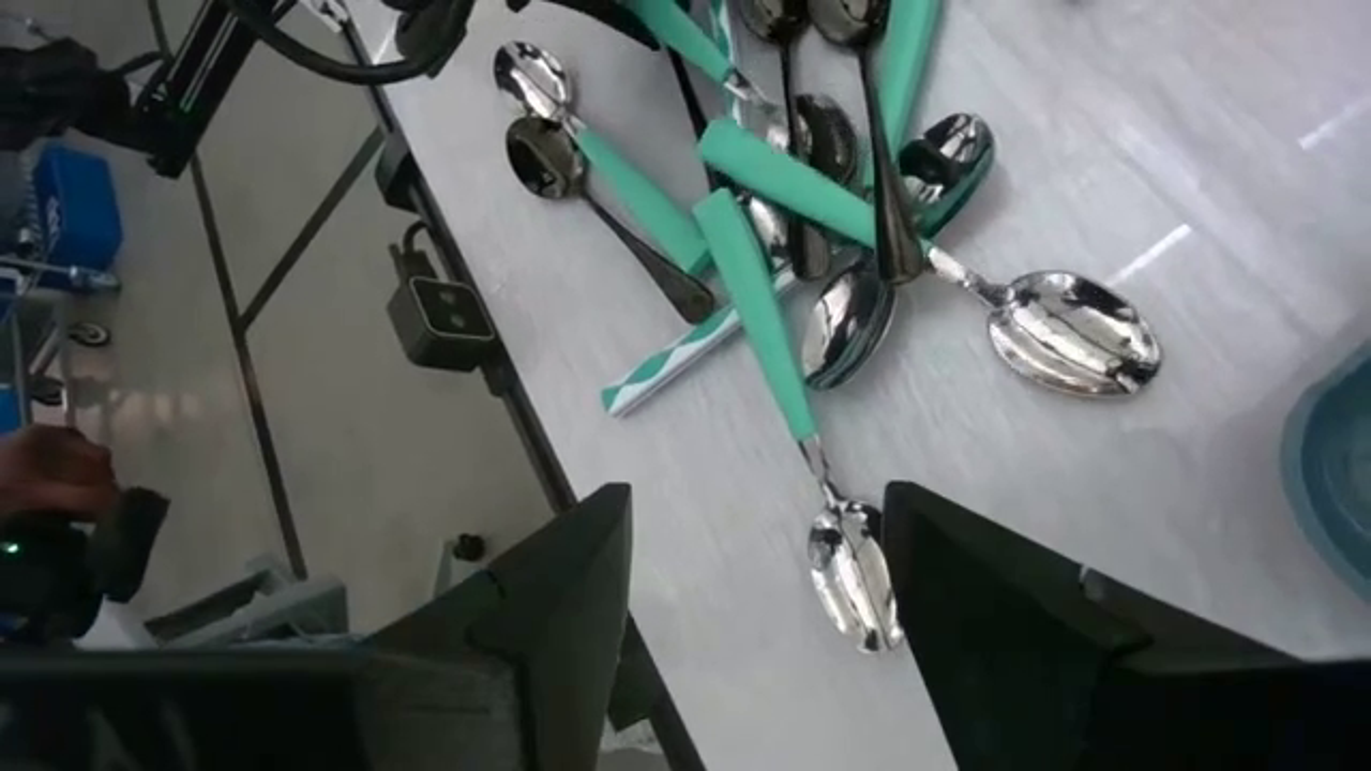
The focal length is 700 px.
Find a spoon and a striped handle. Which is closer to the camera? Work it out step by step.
Spoon: at (849, 575), depth ≈ 26.4 cm
Striped handle: at (669, 363), depth ≈ 32.2 cm
Compare the depths: 26.4 < 32.2
Closer to the camera: spoon
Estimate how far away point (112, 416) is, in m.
2.915
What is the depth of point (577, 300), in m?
0.371
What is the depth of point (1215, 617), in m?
0.215
